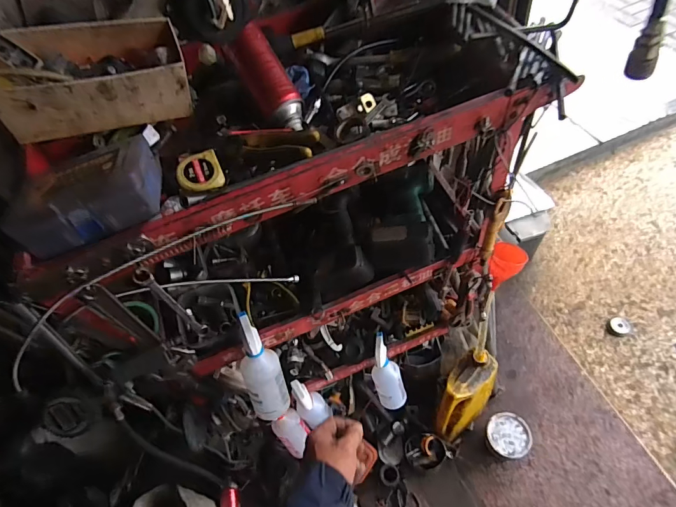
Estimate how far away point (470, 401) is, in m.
1.15
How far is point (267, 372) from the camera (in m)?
0.71
